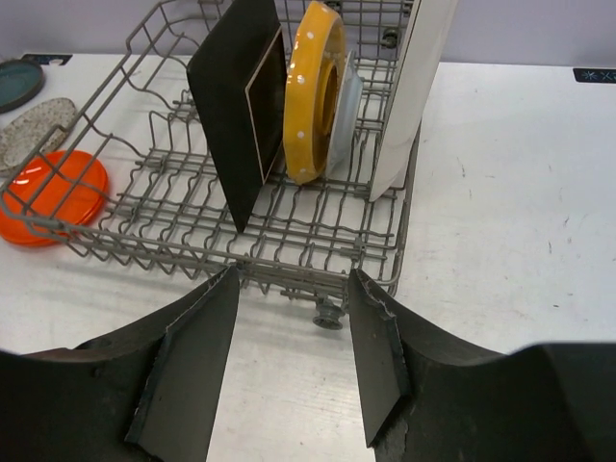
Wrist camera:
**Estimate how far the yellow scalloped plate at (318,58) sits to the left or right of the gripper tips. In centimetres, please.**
Maybe 1.3 centimetres to the right.

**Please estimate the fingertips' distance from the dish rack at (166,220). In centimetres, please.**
About 36.5 centimetres.

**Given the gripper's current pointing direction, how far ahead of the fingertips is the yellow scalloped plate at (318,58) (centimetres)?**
I'd say 26.1 centimetres.

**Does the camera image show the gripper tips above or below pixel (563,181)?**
In the camera image, the gripper tips are below pixel (563,181).

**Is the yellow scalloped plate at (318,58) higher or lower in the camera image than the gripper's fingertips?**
The yellow scalloped plate at (318,58) is higher in the camera image.

